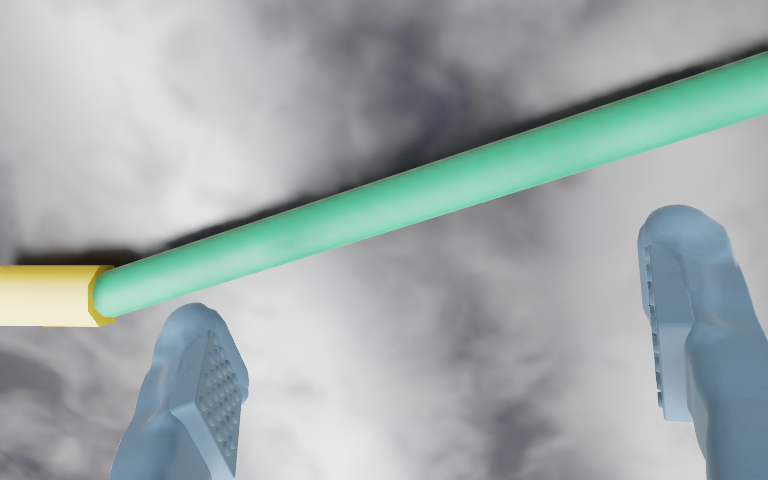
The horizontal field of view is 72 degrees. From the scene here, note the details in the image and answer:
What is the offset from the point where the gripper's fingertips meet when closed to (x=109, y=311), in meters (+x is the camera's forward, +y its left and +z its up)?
(0.045, 0.103, -0.008)

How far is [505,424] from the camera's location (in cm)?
21.0

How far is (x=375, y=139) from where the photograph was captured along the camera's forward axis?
0.166 m

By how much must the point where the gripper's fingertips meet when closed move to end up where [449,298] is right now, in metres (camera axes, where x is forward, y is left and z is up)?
(0.054, -0.013, -0.004)

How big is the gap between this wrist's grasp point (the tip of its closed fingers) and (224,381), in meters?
0.051

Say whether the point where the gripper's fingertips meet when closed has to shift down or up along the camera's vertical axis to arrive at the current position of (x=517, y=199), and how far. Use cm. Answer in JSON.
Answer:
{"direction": "up", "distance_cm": 2.9}

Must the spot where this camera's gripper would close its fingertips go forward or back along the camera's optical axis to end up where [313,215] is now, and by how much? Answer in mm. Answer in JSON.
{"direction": "forward", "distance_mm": 28}

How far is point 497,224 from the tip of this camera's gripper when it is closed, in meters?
0.053

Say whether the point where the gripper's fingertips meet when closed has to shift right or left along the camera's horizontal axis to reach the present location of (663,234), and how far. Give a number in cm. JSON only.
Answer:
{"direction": "right", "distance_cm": 4.7}

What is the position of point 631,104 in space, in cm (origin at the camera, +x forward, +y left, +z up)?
(14.4, -6.7, 3.7)

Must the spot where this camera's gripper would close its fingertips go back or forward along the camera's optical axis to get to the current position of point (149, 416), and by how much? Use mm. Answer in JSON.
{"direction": "back", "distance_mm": 27}

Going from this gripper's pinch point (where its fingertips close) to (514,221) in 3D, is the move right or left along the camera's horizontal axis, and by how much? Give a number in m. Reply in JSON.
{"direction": "right", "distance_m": 0.033}

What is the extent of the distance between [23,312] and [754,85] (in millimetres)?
228

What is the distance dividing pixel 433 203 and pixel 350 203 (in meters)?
0.025

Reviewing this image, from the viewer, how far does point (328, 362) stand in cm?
20.4

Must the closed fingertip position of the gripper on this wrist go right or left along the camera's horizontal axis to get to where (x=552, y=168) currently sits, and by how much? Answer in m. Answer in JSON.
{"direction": "right", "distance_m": 0.037}

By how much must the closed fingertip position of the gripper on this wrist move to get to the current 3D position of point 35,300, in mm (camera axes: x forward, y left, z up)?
(42, 126, -4)

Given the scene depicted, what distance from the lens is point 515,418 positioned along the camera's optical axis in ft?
0.685

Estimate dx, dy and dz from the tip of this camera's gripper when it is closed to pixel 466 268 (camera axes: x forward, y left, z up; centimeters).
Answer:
(4.8, -1.8, 0.7)
